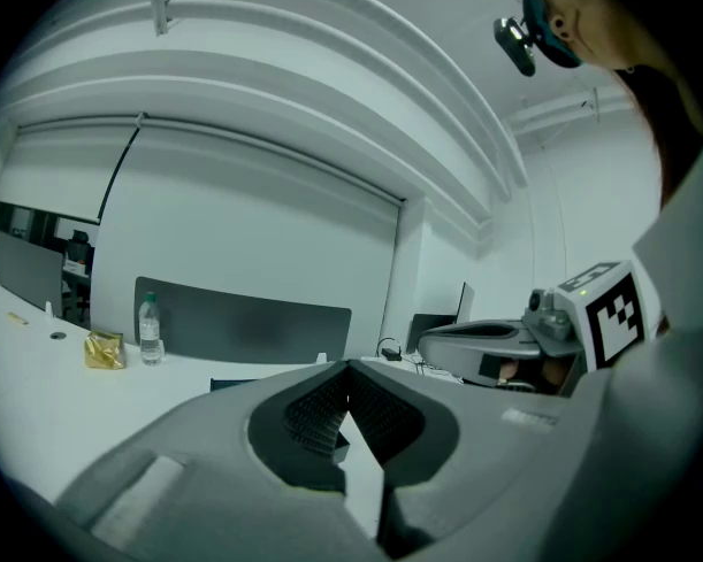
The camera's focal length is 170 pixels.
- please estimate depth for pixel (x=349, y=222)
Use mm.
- I'd estimate 1029 mm.
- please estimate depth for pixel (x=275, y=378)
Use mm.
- I'd estimate 81 mm.
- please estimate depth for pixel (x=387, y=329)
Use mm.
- I'd estimate 1147 mm.
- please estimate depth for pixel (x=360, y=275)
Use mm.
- I'd estimate 1082 mm.
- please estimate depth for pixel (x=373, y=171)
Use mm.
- I'd estimate 965 mm.
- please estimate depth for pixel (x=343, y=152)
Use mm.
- I'd estimate 829 mm.
